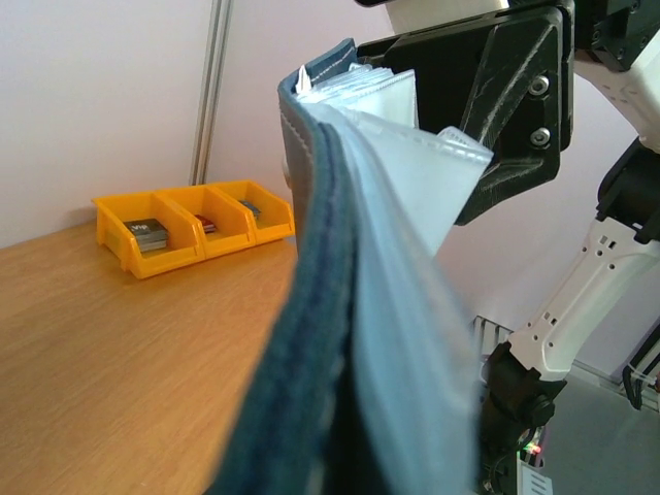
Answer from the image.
The surface at (39, 25) closer than the surface at (526, 393)?
No.
Please verify whether the lens is less than 22 inches from the surface at (87, 213).
No.
What distance is the surface at (557, 54) from the camera at, in inches?
About 5.6 inches.
Let me know the depth of the surface at (96, 472). Measure in inches.
About 15.5 inches.
Judging from the image, how far is the surface at (526, 393) from the surface at (165, 460), in inches?
About 16.3 inches.
Camera distance of the surface at (165, 460), in inches?
About 16.6 inches.
How far back from the lens is the surface at (532, 341), in inches?
About 18.8 inches.
Give an estimate of the distance between the surface at (96, 472) and the surface at (87, 213). Measure in inches.
About 20.1 inches.
